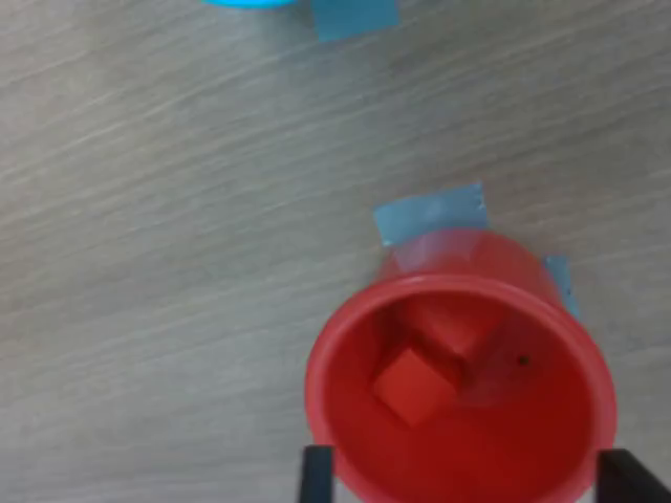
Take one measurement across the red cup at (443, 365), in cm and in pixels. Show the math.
True size ≈ 8.9 cm
Edges: (308, 365), (605, 365)
Size in the image = 605 - 308 = 297 px
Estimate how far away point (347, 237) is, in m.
0.27
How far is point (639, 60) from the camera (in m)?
0.22
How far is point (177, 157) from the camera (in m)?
0.27
